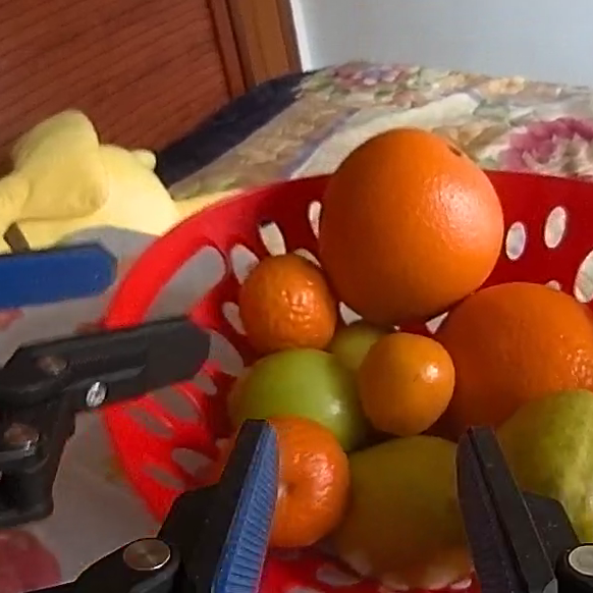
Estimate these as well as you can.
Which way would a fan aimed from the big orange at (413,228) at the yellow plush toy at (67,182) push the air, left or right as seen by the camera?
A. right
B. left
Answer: B
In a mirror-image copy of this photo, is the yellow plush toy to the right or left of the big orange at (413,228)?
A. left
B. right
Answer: B
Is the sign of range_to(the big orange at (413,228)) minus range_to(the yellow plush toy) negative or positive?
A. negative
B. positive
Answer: A
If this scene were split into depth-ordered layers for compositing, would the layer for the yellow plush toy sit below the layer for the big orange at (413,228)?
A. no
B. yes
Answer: B
